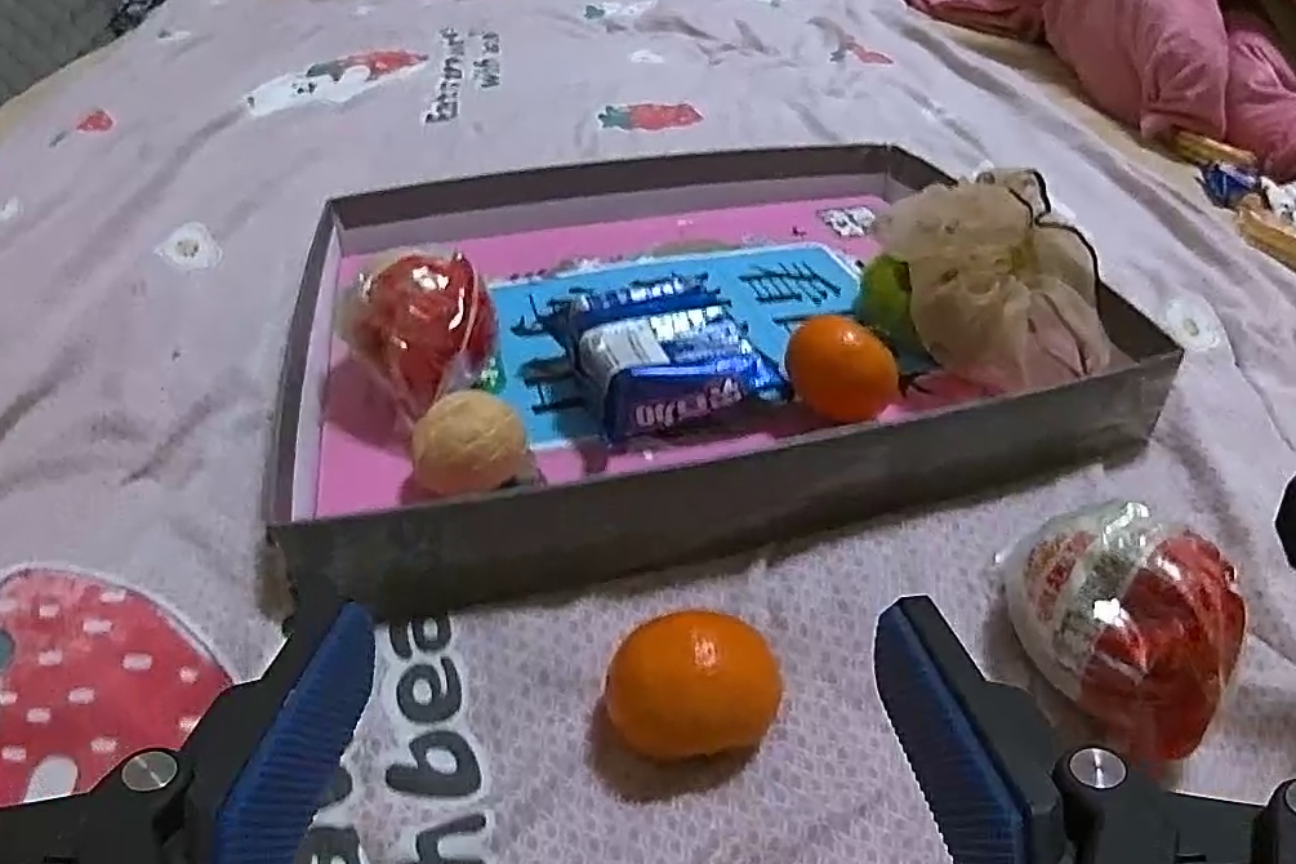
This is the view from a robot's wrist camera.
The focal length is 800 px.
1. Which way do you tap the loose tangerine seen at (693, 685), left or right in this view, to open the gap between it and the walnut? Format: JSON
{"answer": "right"}
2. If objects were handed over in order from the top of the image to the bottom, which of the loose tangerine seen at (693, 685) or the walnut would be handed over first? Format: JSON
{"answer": "the walnut"}
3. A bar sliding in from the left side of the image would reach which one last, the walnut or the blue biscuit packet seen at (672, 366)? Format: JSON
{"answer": "the blue biscuit packet"}
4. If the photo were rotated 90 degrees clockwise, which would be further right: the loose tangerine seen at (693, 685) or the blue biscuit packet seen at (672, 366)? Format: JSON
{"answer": "the blue biscuit packet"}
